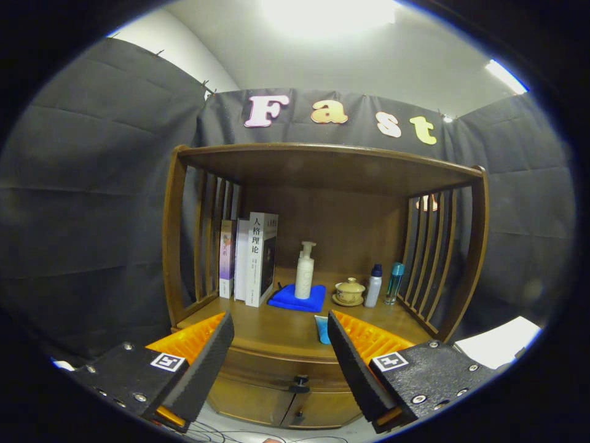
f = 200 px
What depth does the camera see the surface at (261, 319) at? 0.384 m.
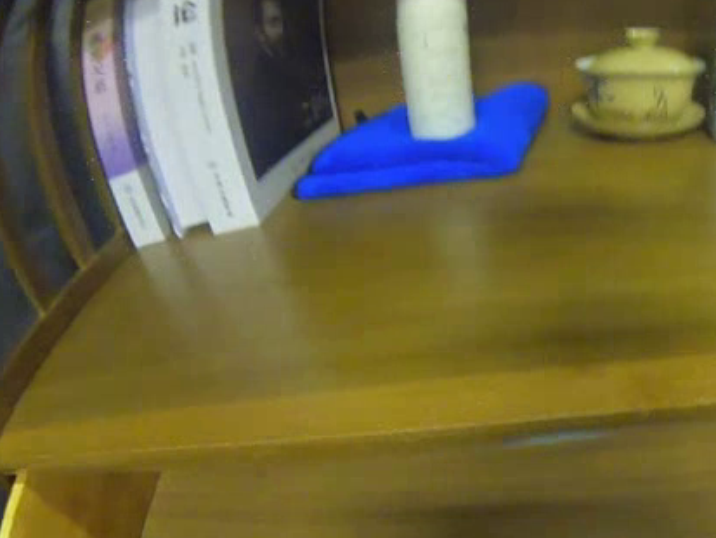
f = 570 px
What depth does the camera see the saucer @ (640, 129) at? 0.305 m.
